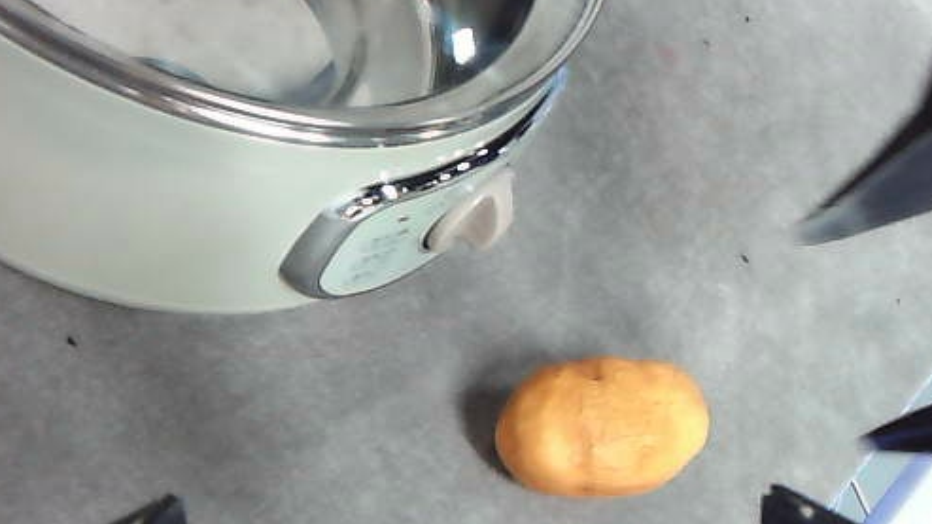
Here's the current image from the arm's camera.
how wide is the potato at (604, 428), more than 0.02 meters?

yes

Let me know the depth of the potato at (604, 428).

34.8 centimeters

